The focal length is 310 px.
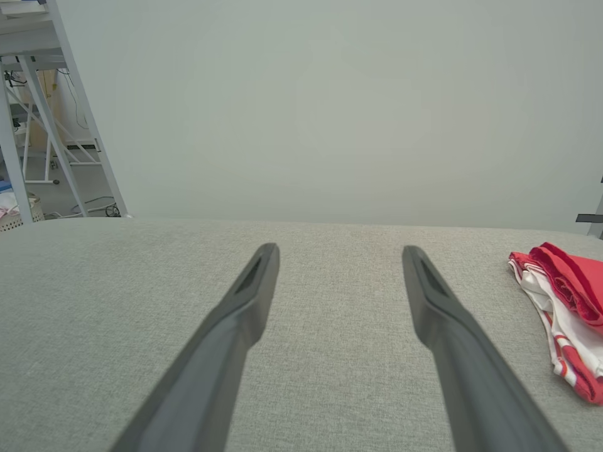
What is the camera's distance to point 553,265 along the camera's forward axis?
0.939 ft

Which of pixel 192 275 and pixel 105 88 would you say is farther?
pixel 105 88

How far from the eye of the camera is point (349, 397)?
0.746 ft

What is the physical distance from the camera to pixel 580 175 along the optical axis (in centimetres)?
57.5

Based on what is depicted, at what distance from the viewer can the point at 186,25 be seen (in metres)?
0.64

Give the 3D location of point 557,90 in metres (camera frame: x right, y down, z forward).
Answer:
(0.473, -0.253, 0.518)

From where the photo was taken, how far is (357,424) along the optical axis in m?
0.21

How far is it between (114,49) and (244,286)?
0.84m

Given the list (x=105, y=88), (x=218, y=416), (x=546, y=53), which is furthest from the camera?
(x=105, y=88)

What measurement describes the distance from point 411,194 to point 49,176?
104.45 inches

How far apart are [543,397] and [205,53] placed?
762mm

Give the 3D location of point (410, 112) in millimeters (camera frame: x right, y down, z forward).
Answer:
(220, -229, 605)

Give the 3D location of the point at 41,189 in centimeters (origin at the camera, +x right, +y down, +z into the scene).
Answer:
(-175.9, -25.0, 219.3)

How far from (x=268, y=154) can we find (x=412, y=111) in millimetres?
330

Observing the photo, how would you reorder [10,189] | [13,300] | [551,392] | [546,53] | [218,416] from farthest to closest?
1. [10,189]
2. [546,53]
3. [13,300]
4. [551,392]
5. [218,416]

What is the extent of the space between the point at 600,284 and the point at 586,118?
1.546 feet

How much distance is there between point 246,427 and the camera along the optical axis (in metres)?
0.22

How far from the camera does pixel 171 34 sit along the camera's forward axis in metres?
0.65

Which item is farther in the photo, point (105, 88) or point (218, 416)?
point (105, 88)

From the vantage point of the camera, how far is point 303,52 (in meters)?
0.60

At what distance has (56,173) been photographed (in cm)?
236.2

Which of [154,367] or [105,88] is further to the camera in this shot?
[105,88]

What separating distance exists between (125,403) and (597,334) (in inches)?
15.20
